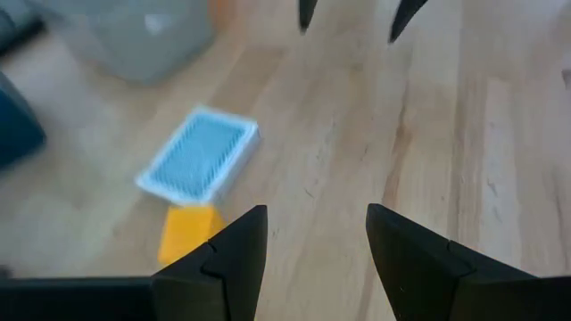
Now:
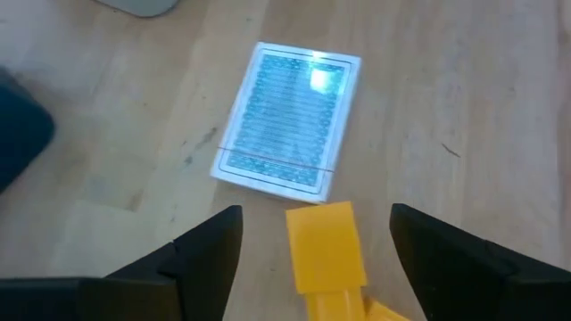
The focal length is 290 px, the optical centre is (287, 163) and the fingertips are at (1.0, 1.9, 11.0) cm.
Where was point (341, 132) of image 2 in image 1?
[230, 166]
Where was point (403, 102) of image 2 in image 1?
[287, 158]
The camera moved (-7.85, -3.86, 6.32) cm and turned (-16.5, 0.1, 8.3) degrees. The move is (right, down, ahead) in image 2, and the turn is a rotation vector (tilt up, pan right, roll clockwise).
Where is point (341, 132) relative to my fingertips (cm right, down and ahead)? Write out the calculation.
Match in image 1: (230, 166)
Lens distortion: small
Without the rotation = (230, 166) rotated by (16.5, -0.1, -8.3) degrees = (222, 89)
Disparity in x = 222 − 341 = -119 px
Pixels from centre = 222 − 287 = -65 px
Depth = (focal length × move right − pixels from centre × move ahead) ÷ disparity = (290 × (-7.85) − (-65) × 6.32) ÷ (-119) = (-2276.5 − (-410.8)) ÷ (-119) = -1865.7 ÷ (-119) = 15.7 cm
Right of the camera = (x − centre x) × depth ÷ focal length = (341 − 287) × 15.7 ÷ 290 = 2.9 cm
Down from the camera = (y − centre y) × depth ÷ focal length = (132 − 163) × 15.7 ÷ 290 = -1.7 cm
Offset = (right, down, depth) − fingertips = (2.9, -1.7, 15.7) − (1.0, 1.9, 11.0) = (1.9, -3.6, 4.7) cm
Would closing now pinch that exact spot? no
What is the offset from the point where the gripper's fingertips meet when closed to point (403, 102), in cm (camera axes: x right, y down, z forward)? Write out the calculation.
Match in image 1: (287, 158)
Lens distortion: small
Without the rotation = (287, 158) rotated by (16.5, -0.1, -8.3) degrees = (279, 72)
Disparity in x = 279 − 403 = -124 px
Pixels from centre = 279 − 287 = -8 px
Depth = (focal length × move right − pixels from centre × move ahead) ÷ disparity = (290 × (-7.85) − (-8) × 6.32) ÷ (-124) = (-2276.5 − (-50.56)) ÷ (-124) = -2225.94 ÷ (-124) = 18.0 cm
Right of the camera = (x − centre x) × depth ÷ focal length = (403 − 287) × 18.0 ÷ 290 = 7.2 cm
Down from the camera = (y − centre y) × depth ÷ focal length = (102 − 163) × 18.0 ÷ 290 = -3.8 cm
Offset = (right, down, depth) − fingertips = (7.2, -3.8, 18.0) − (1.0, 1.9, 11.0) = (6.2, -5.7, 7.0) cm
Would closing now pinch that exact spot? no
